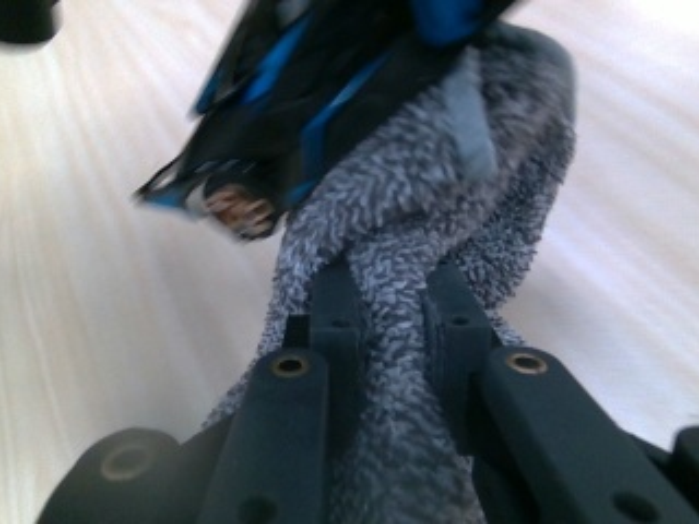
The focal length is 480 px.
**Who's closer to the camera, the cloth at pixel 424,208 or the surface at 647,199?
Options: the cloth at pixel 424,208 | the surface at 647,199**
the cloth at pixel 424,208

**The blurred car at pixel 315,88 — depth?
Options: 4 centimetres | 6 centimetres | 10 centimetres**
10 centimetres

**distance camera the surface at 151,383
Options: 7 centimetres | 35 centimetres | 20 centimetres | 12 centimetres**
20 centimetres

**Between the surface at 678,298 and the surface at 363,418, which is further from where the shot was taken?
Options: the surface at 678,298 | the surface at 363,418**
the surface at 678,298

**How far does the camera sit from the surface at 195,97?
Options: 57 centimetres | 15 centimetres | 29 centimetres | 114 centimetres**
29 centimetres

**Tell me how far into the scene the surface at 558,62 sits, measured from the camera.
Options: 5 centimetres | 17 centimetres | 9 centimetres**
9 centimetres

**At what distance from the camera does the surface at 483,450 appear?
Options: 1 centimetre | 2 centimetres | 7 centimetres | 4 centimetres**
7 centimetres

